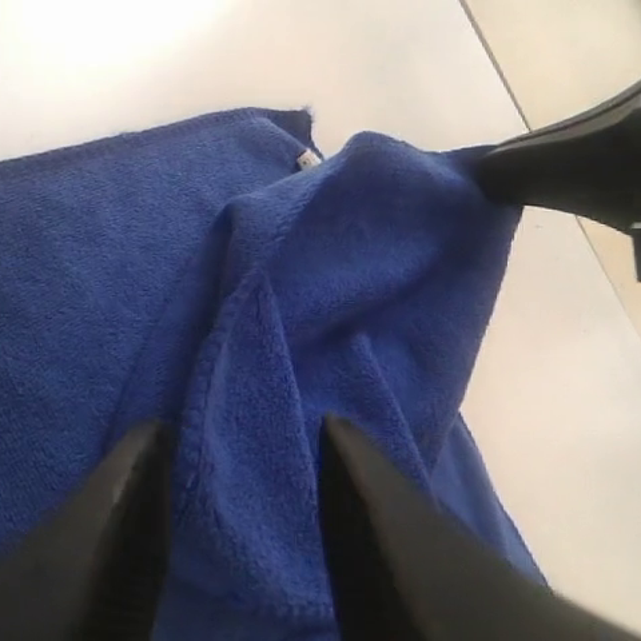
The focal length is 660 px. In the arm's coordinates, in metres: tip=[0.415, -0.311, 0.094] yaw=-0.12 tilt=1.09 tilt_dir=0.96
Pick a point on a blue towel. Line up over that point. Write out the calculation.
Blue towel: at (12, 310)
Spot straight below the gripper: (59, 524)
Offset right in the image ≈ -0.022 m
Offset up in the image ≈ 0.051 m
Image right, in the arm's axes = (cos(yaw), sin(yaw)) = (cos(-0.12), sin(-0.12)) = (0.993, -0.120)
Image up, in the arm's axes = (-sin(yaw), cos(yaw)) = (0.120, 0.993)
Move = offset right × image right + offset up × image up = -0.022 × (0.993, -0.120) + 0.051 × (0.120, 0.993) = (-0.016, 0.053) m
Goal = tip + move = (0.415, -0.311) + (-0.016, 0.053) = (0.399, -0.258) m
Length of the move = √((-0.016)² + 0.053²) = 0.055 m
Lined up before moving (within 0.02 m)? 0.055 ≥ 0.02, so no
